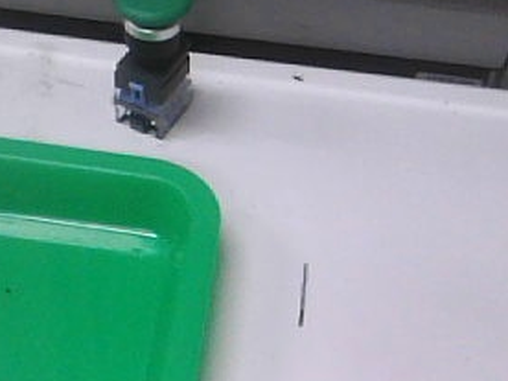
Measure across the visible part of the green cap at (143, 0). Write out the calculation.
Physical span ≈ 3.7 cm
Opposite edges: (115, 0), (192, 0)
Span in the image = 192 - 115 = 77 px
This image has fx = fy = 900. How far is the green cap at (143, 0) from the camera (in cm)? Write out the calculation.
Depth = focal length * physical span / span in the image = 900 * 3.7 / 77 = 43.2 cm
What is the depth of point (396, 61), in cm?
53.5
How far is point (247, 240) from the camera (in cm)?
45.0
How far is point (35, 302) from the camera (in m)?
0.42
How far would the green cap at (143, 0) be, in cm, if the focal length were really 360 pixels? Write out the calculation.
Depth = focal length * physical span / span in the image = 360 * 3.7 / 77 = 17.3 cm
